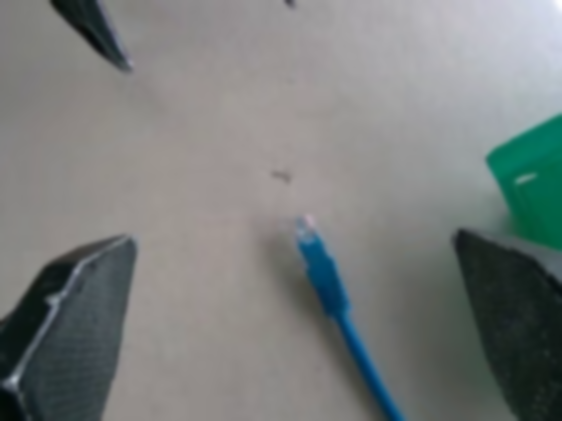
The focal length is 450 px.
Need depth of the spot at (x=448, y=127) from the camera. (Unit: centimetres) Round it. About 22 cm.
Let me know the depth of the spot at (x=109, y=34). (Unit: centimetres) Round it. About 16 cm.
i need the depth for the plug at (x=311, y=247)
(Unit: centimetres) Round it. About 18 cm.
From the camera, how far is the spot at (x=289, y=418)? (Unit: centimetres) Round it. About 16 cm.
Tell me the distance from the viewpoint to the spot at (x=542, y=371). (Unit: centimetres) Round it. About 7 cm.
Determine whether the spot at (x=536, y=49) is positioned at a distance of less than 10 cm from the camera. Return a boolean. False
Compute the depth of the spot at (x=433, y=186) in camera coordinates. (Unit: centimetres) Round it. About 20 cm.
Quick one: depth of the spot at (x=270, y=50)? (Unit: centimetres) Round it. About 23 cm.
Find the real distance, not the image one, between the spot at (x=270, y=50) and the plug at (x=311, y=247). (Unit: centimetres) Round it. About 11 cm.
